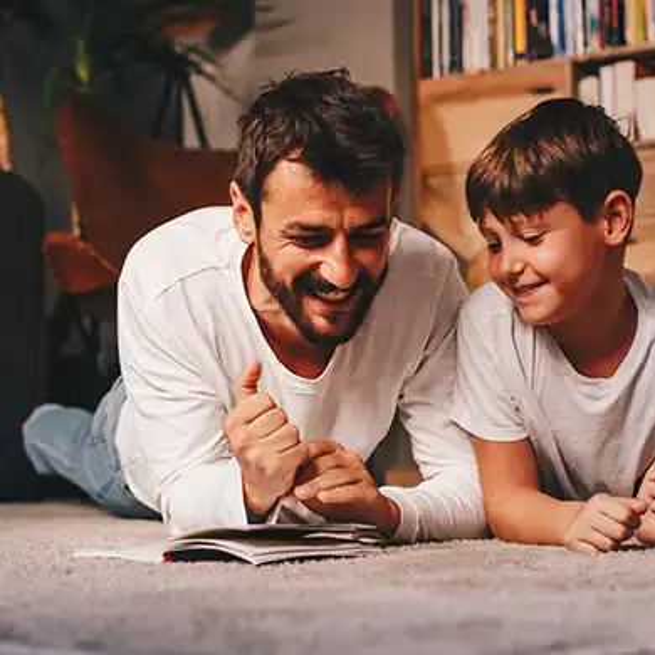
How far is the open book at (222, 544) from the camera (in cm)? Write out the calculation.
Edge pixels: (75, 554), (375, 526)
Real size ≈ 30.7 cm
Size in pixels = √((375 - 75)² + (554 - 526)²) = 301 px
Focal length ≈ 1250 px
Distance from the camera = focal length × real size / size in pixels = 1250 × 30.7 / 301 = 127.5 cm
